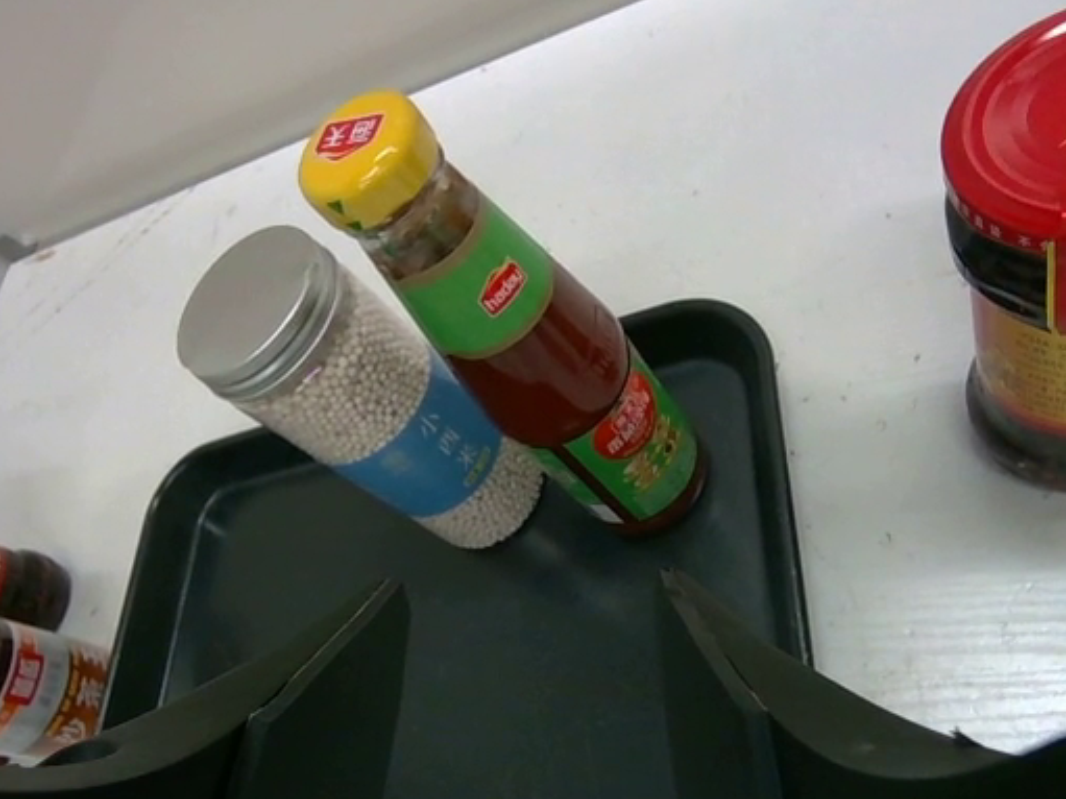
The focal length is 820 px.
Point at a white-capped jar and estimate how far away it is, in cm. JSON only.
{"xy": [282, 332], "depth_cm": 24.1}
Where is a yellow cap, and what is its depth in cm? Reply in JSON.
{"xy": [370, 157], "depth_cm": 18.1}
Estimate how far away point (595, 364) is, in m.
0.246
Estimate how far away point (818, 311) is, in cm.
33.4
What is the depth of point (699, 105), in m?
0.415
